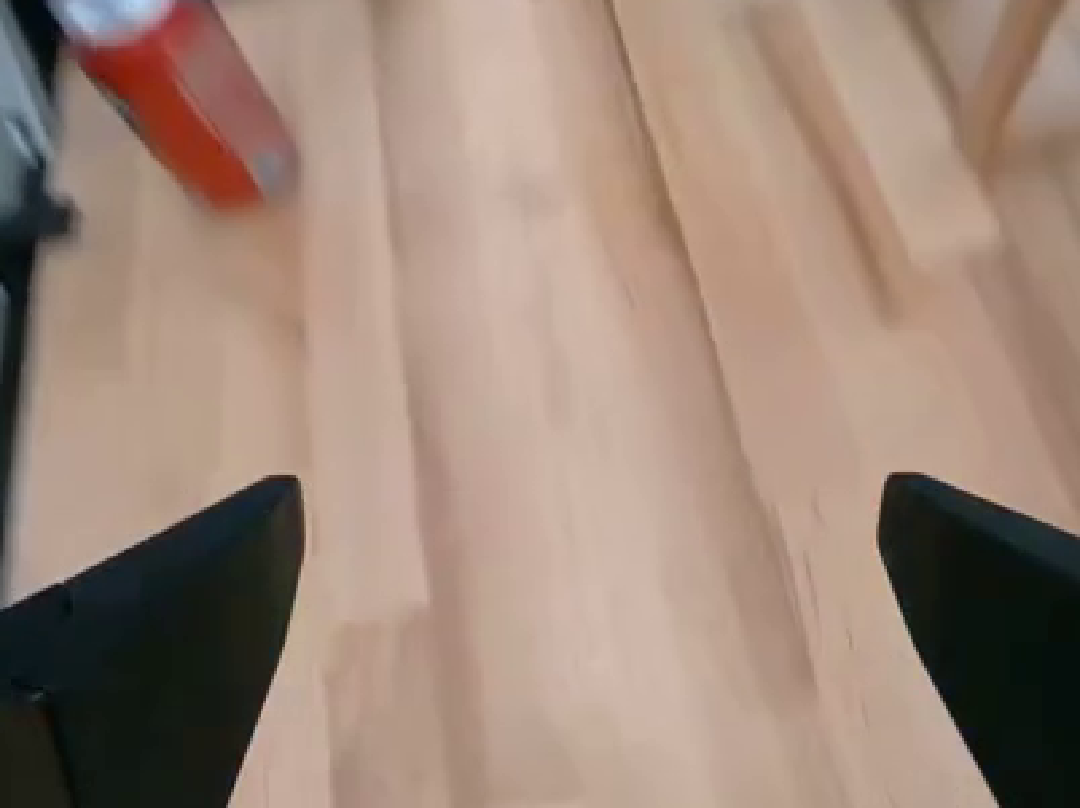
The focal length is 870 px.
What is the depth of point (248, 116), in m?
0.42
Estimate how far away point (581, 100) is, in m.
0.46
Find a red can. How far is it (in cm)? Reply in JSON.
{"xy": [154, 44], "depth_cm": 36.6}
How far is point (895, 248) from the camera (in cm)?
38.9
